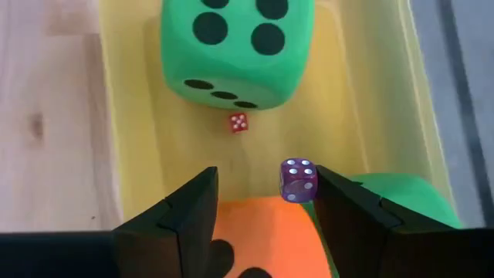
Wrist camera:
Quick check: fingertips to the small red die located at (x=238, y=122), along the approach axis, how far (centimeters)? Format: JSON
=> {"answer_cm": 9.3}
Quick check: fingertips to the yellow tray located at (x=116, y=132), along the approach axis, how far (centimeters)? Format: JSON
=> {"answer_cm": 8.3}
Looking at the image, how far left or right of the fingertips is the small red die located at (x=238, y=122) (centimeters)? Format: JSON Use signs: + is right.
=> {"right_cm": -1.7}
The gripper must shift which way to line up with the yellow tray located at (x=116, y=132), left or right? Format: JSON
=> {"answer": "left"}
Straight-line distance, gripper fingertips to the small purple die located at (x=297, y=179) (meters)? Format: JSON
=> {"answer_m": 0.018}
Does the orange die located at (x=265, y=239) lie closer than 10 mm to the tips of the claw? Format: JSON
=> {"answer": false}
